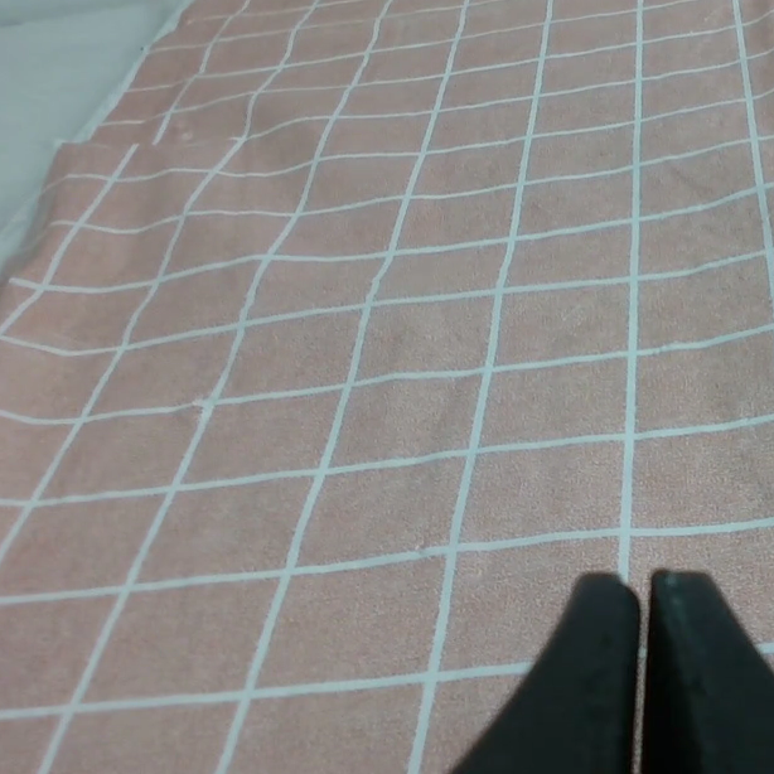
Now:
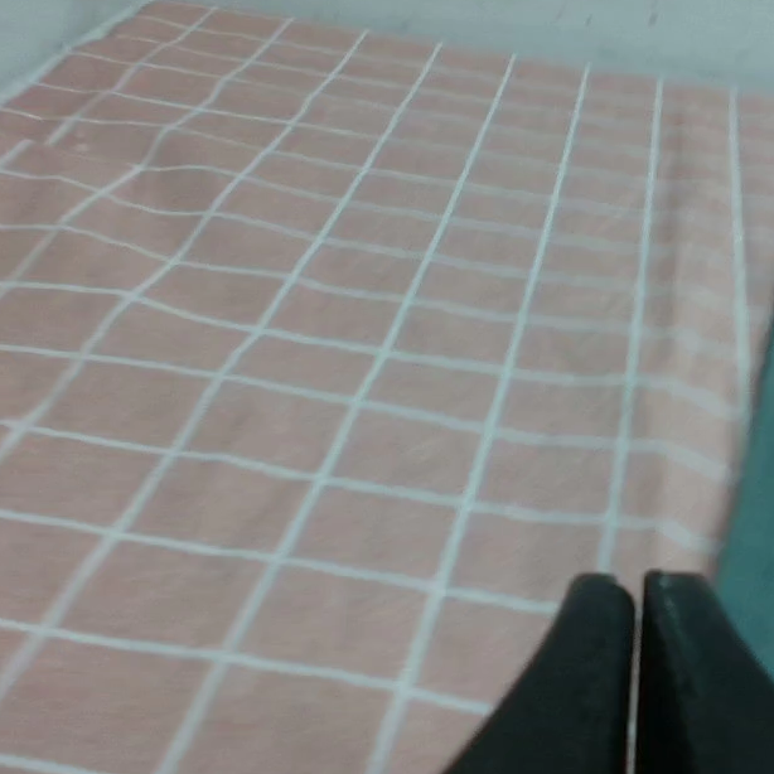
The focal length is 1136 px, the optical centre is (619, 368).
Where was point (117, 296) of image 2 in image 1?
[256, 261]
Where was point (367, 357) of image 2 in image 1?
[498, 247]
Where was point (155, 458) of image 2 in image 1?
[335, 395]
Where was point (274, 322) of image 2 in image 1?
[402, 241]
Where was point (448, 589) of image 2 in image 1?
[638, 434]
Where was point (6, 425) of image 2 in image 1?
[197, 405]
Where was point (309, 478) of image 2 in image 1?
[477, 372]
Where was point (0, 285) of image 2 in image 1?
[152, 283]
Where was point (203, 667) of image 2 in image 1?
[437, 563]
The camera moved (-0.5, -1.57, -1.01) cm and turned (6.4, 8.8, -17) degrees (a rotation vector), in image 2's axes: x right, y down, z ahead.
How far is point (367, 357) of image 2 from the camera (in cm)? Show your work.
In image 1: (498, 247)
Lens distortion: small
Without the rotation = (498, 247) rotated by (-6.4, -8.8, 17) degrees = (344, 315)
Shift in y = 315 - 357 = -42 px
Pixels from centre = 315 - 368 = -53 px
Depth = (focal length * move down - pixels from centre * move ahead) / shift = (1136 * (-1.57) - (-53) * (-1.01)) / (-42) = (-1783.52 - 53.53) / (-42) = -1837.05 / (-42) = 43.7 cm
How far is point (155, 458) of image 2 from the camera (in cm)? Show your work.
In image 1: (335, 395)
Lens distortion: small
Without the rotation = (335, 395) rotated by (-6.4, -8.8, 17) degrees = (127, 410)
Shift in y = 410 - 458 = -48 px
Pixels from centre = 410 - 368 = 42 px
Depth = (focal length * move down - pixels from centre * move ahead) / shift = (1136 * (-1.57) - 42 * (-1.01)) / (-48) = (-1783.52 - (-42.42)) / (-48) = -1741.1 / (-48) = 36.3 cm
